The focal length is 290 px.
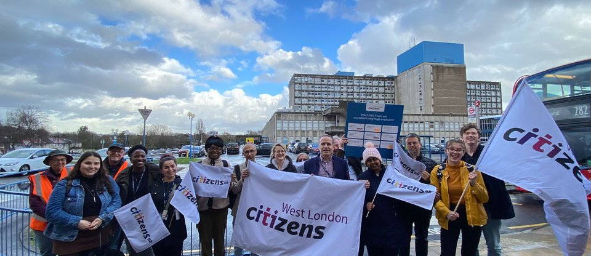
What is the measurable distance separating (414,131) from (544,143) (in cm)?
7844

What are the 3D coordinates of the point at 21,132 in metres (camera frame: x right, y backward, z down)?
(-42.61, -44.50, 0.72)

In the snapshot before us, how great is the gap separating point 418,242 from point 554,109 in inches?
296

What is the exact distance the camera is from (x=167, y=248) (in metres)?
3.76

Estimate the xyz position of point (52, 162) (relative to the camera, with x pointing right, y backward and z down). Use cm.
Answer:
(-321, -378, 45)

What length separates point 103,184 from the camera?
350cm

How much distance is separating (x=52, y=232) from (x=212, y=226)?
1788 mm

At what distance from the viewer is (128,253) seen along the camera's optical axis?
385cm

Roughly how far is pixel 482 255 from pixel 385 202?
250cm

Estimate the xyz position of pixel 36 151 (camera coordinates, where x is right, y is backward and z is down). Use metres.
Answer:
(-15.87, -17.52, 1.45)

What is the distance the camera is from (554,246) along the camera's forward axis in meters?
5.05

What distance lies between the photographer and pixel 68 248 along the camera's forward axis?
3279mm

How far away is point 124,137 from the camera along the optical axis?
7450cm

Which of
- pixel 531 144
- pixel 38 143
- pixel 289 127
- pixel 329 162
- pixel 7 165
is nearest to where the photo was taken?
pixel 531 144

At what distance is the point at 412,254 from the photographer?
4.64 metres

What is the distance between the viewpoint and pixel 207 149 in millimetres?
4301

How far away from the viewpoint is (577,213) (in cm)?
287

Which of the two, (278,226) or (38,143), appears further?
(38,143)

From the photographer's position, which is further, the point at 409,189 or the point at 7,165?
the point at 7,165

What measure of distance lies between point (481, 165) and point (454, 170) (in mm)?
306

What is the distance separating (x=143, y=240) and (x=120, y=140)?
273ft

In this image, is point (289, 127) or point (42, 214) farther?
point (289, 127)

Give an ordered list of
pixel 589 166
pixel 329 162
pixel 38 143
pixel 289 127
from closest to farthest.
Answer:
pixel 329 162 → pixel 589 166 → pixel 38 143 → pixel 289 127
